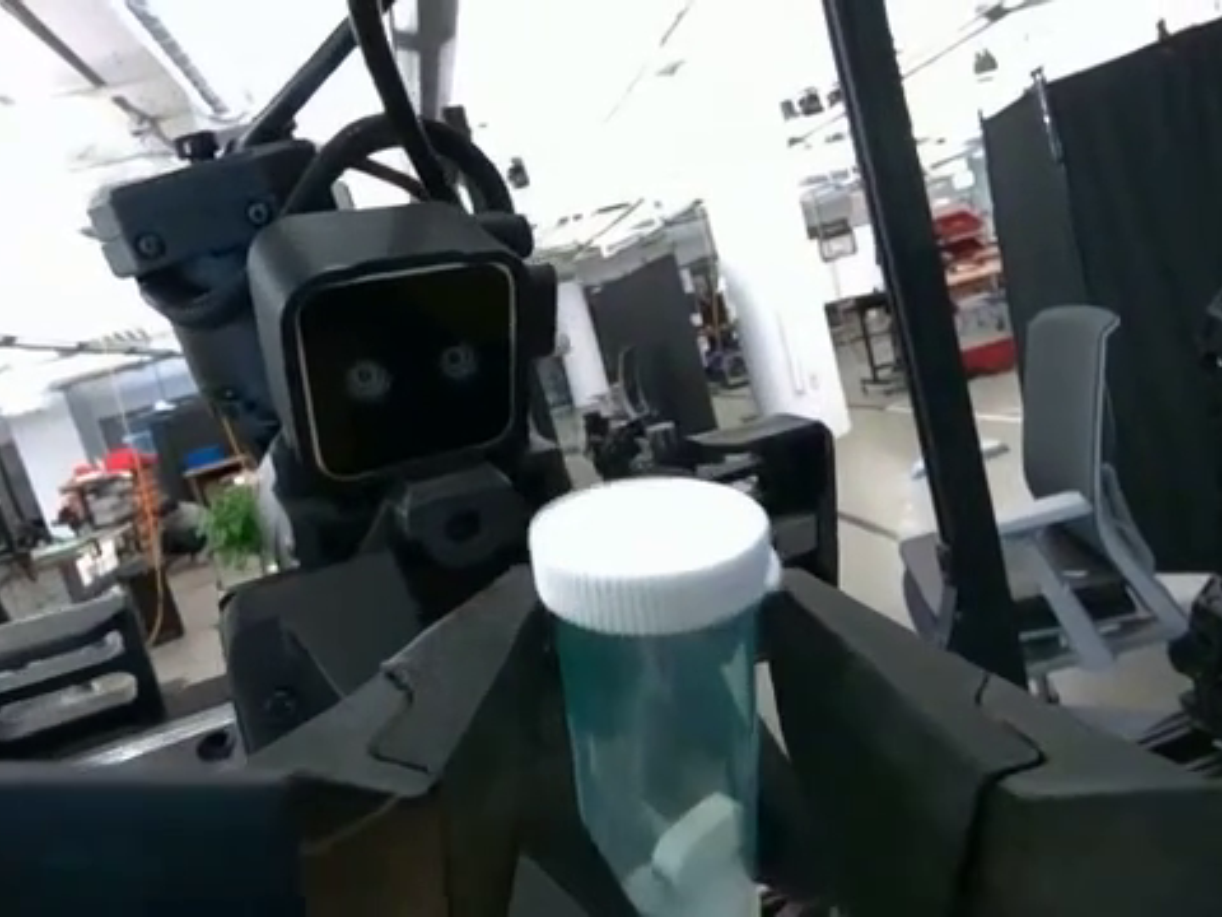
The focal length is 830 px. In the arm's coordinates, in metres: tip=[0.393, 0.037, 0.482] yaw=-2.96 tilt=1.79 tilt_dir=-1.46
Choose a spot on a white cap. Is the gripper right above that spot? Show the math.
White cap: pixel (650, 548)
Spot straight below the gripper: (672, 609)
Gap right in the picture ≈ -0.001 m
Gap up in the picture ≈ -0.015 m, after correcting for the viewing angle (in raw pixels, the point is above the landing spot)
Picture right, in the arm's axes = (cos(yaw), sin(yaw)) = (cos(-2.96), sin(-2.96)) = (-0.984, -0.181)
Picture up, in the arm's axes = (-sin(yaw), cos(yaw)) = (0.181, -0.984)
Move = gap right × picture right + gap up × picture up = -0.001 × (-0.984, -0.181) + (-0.015) × (0.181, -0.984) = (-0.002, 0.015) m
New position = tip + move = (0.393, 0.037) + (-0.002, 0.015) = (0.391, 0.052) m
Length of the move = √((-0.002)² + 0.015²) = 0.015 m
Lined up (within 0.02 m)? 0.015 < 0.02, so yes
